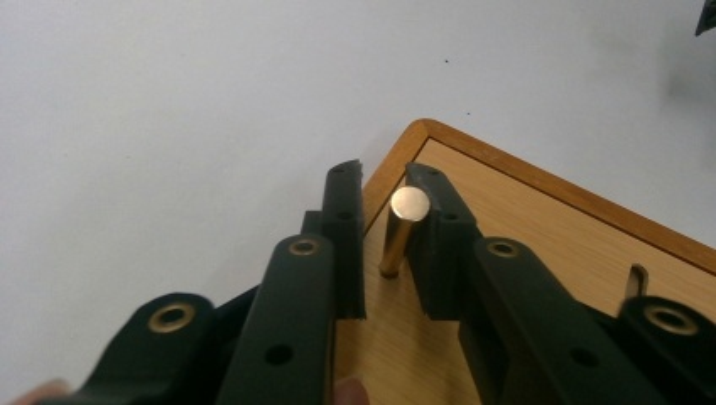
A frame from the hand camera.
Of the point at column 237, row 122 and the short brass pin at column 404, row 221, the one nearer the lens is the short brass pin at column 404, row 221.
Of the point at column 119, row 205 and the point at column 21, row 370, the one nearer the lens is the point at column 21, row 370.
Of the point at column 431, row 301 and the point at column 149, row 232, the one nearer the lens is the point at column 431, row 301.
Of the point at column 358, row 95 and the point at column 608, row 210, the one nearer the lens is the point at column 608, row 210.
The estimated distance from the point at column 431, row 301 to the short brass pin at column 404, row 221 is 1.8 cm.
